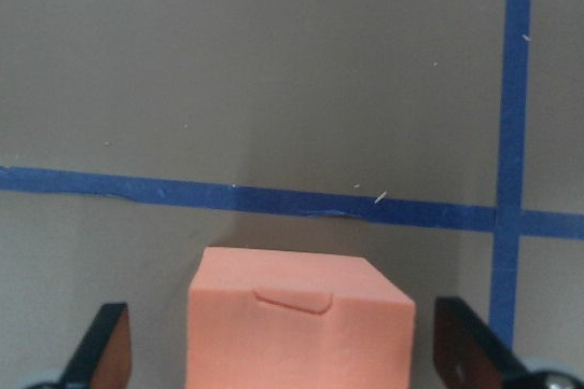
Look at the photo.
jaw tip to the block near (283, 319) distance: 2.7 cm
